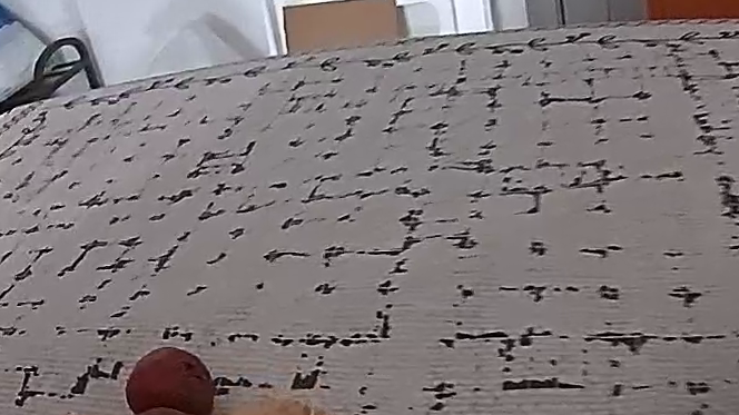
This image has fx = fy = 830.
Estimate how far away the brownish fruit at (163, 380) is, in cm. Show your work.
Real span ≈ 2.4 cm
Endpoints: (128, 377), (214, 385)
Span in pixels = √((214 - 128)² + (385 - 377)²) = 86 px
Distance = focal length × real span / span in pixels = 830 × 2.4 / 86 = 23.2 cm
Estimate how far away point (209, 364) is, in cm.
24.7
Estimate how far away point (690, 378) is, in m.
0.20
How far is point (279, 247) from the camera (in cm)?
29.0
